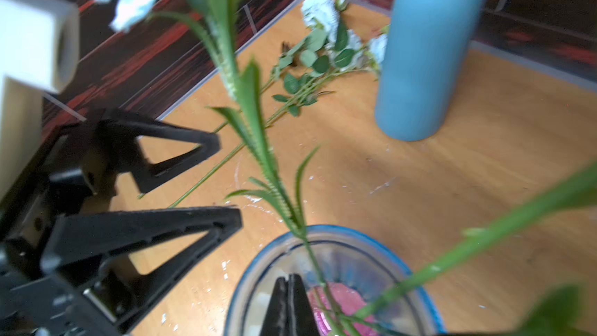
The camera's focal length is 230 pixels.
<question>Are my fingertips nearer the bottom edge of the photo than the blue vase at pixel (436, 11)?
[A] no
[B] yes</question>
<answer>B</answer>
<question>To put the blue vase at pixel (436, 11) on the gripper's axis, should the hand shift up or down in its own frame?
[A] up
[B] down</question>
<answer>A</answer>
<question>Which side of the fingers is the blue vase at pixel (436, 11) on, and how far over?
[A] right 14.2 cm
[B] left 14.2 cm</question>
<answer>A</answer>
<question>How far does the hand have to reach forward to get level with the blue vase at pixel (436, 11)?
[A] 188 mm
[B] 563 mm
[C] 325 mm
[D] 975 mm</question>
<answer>A</answer>
